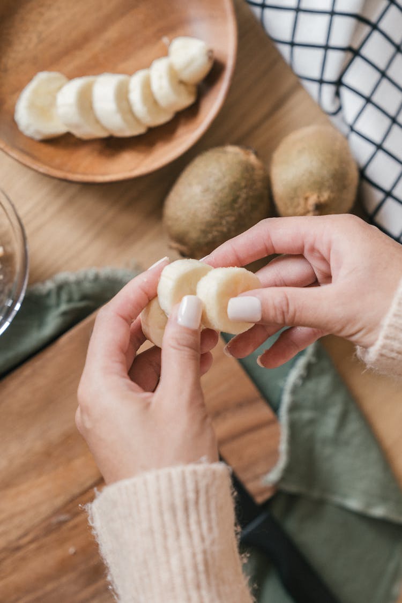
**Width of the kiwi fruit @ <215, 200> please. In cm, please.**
4.7 centimeters

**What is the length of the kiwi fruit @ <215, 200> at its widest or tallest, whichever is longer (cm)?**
6.7 centimeters

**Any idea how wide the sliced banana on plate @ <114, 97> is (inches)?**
1.4 inches

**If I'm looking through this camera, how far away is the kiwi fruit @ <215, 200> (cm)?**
44.5 centimeters

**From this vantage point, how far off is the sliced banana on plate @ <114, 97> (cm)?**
44.6 centimeters

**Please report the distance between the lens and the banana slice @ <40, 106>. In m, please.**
0.457 meters

